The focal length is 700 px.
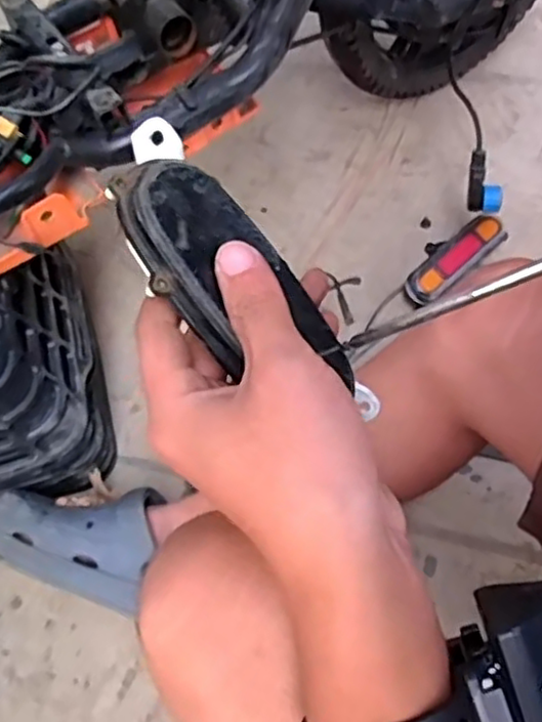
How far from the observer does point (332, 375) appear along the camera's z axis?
235mm

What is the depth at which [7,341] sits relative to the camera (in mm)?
593

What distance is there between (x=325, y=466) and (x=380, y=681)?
0.065m

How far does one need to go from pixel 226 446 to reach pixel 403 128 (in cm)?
78.1

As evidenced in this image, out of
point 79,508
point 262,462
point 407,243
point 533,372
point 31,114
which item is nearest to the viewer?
point 262,462

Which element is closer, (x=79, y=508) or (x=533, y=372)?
(x=533, y=372)

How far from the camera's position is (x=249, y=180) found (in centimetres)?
91.1

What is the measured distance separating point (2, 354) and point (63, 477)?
0.162 metres

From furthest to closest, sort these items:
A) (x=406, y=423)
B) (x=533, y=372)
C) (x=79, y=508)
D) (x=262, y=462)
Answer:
(x=79, y=508) → (x=406, y=423) → (x=533, y=372) → (x=262, y=462)

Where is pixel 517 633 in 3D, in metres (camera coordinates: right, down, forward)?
(0.082, 0.091, 0.227)

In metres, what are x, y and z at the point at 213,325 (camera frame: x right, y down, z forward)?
(-0.021, -0.013, 0.262)

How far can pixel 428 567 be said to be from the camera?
2.262 feet

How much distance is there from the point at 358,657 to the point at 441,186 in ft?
2.474

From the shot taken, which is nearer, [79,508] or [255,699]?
[255,699]

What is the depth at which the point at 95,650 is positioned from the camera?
0.691 m

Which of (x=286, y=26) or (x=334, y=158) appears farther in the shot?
(x=334, y=158)

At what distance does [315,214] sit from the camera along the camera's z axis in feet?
2.833

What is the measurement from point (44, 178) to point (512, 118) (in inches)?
24.59

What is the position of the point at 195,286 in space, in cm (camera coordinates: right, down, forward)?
(-2.8, -2.8, 25.9)

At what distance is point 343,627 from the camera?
0.210 metres

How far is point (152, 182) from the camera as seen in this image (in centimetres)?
25.9

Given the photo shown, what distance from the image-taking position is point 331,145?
91.2 centimetres
